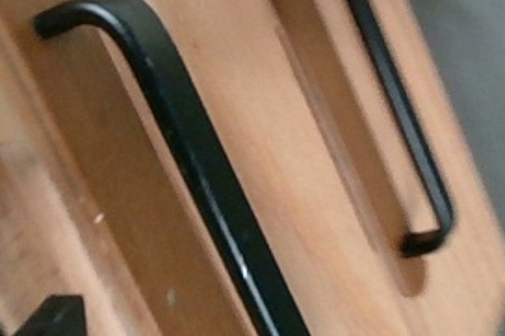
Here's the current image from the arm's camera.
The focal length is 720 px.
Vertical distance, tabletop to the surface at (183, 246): 0.266 metres
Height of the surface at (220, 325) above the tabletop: 0.269 metres
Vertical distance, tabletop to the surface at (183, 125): 0.272 metres
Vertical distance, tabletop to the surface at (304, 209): 0.197 metres
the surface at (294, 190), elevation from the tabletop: 0.198 metres
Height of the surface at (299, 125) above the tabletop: 0.176 metres
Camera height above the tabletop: 0.409 metres
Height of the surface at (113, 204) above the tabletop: 0.280 metres
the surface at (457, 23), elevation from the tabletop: 0.000 metres
